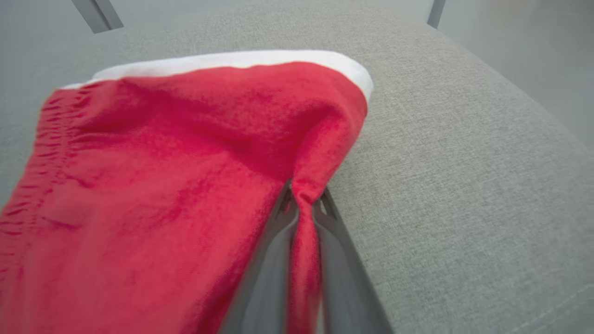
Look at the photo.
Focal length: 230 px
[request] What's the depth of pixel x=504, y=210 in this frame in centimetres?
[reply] around 13.0 centimeters
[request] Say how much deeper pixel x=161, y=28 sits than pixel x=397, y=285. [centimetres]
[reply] around 17.7 centimeters
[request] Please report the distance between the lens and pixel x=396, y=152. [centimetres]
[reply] around 15.5 centimeters
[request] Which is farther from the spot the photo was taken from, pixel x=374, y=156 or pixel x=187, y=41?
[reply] pixel x=187, y=41
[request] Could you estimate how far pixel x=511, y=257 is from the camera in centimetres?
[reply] around 11.6 centimeters
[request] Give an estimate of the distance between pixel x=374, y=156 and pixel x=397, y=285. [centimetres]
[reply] around 7.8 centimeters
